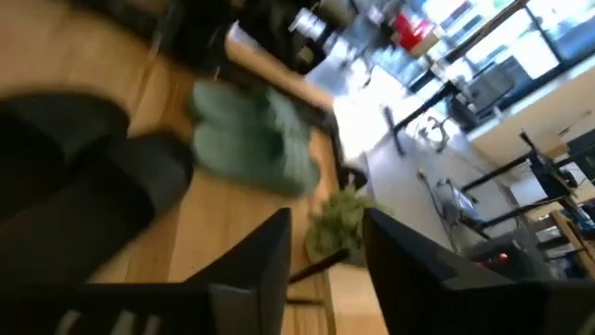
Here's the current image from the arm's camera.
- For this image, determine the depth of the point at (493, 49).
- Roughly 425.6 centimetres from the viewpoint.
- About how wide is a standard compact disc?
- A standard compact disc is about 12 centimetres across.
- In terms of distance from the camera, does the point at (416, 273) exceed the point at (375, 140)?
- No.
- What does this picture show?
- It shows a tilted view past a dark gripper of green and black footwear on a wooden surface, with a cluttered, bright room beyond.
- does the point at (374, 83) sit closer to the lens than the black slides at (78, 180) does
- No.
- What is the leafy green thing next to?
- It is next to the dark gripper fingers, near the edge of the wooden surface.
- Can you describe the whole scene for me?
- A dark gripper reaches over a wooden surface that holds a pair of green shoes, a pair of black shoes and something green and leafy. Behind it is a cluttered room with pale surfaces, cables and dark equipment. The view is tilted and rather blurry, with bright windows in the upper right.
- Along the viewing direction, how far away is the teal slides at (256, 140)?
- Around 53.2 centimetres.
